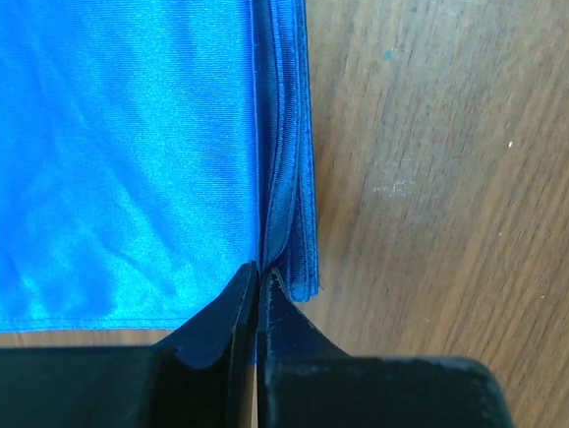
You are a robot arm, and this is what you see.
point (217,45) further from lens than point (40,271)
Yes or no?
No.
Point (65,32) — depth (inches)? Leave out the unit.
5.1
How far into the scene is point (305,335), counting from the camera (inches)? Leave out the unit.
3.2
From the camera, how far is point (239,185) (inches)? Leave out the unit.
5.6
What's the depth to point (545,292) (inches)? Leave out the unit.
6.1
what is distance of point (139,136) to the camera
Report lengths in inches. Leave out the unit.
5.6
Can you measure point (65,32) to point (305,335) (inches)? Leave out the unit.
5.0
